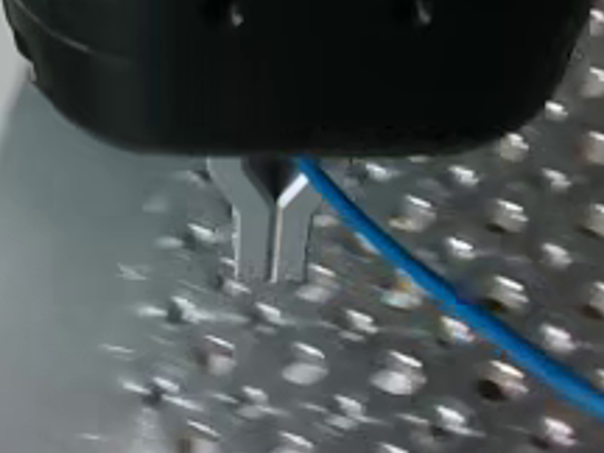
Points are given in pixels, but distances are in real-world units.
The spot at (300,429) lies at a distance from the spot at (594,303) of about 0.068 metres.
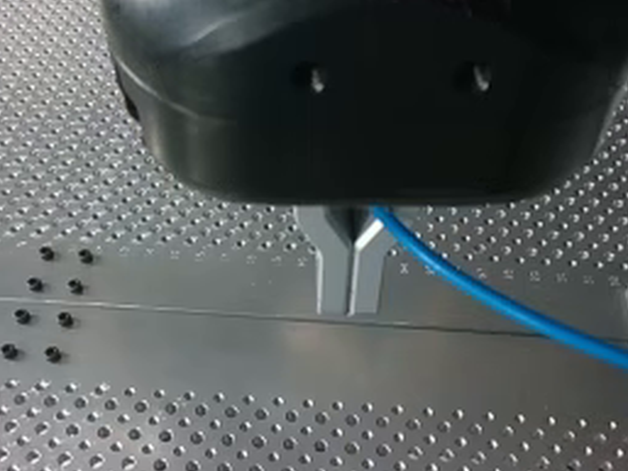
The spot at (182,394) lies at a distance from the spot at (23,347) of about 0.120 metres.
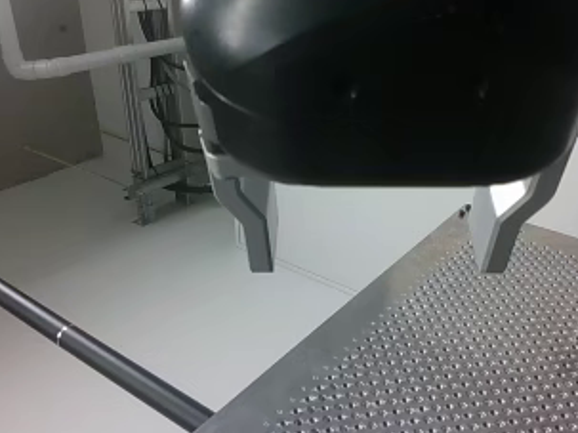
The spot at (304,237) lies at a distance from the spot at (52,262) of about 0.925 metres.
